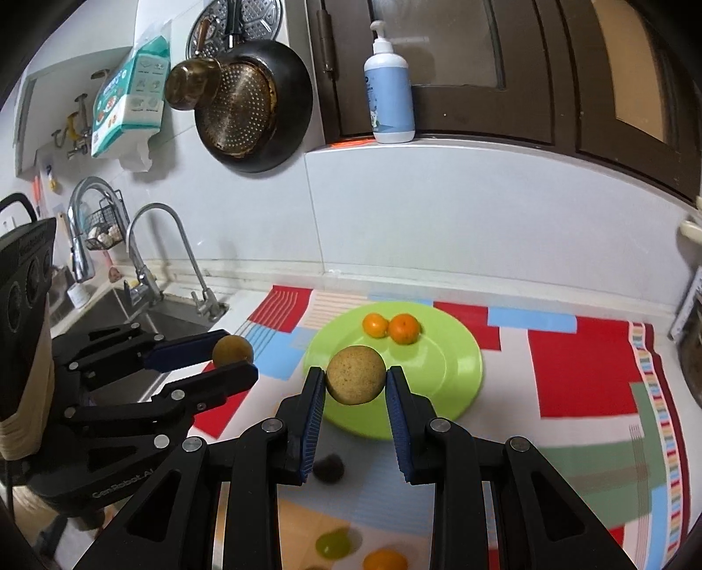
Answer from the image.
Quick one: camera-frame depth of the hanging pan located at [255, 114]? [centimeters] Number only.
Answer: 28.2
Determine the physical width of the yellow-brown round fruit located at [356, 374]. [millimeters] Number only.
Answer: 25
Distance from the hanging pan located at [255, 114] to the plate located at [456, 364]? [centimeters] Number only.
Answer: 41.8
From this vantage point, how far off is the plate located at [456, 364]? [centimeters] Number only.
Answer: 30.4
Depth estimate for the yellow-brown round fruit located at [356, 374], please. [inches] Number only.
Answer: 4.3
